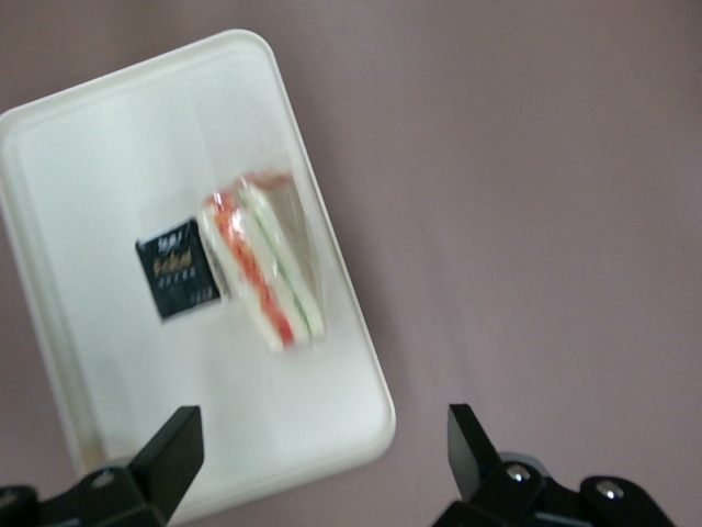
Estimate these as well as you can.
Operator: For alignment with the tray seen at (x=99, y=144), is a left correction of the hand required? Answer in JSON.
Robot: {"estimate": true}
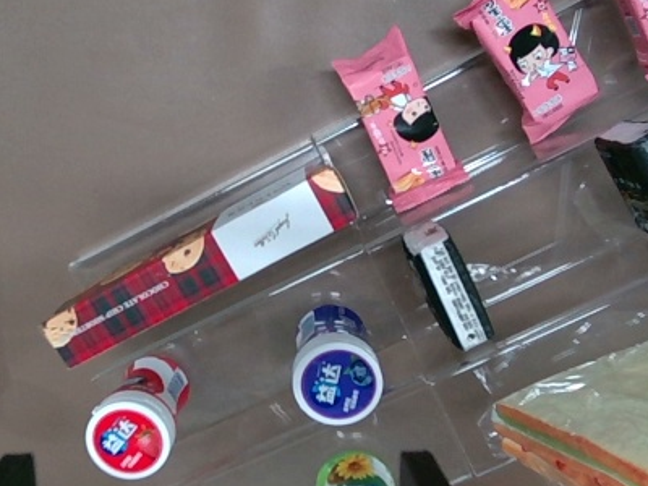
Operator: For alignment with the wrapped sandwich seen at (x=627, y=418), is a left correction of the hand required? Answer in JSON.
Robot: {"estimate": false}
